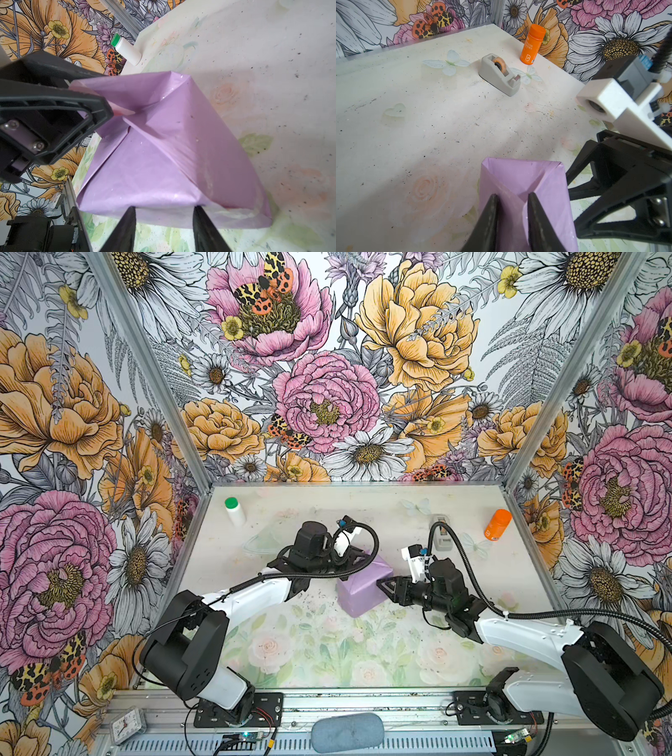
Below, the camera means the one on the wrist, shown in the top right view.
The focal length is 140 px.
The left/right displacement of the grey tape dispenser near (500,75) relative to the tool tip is 0.031 meters to the left.
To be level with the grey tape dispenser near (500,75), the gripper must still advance 0.324 meters.
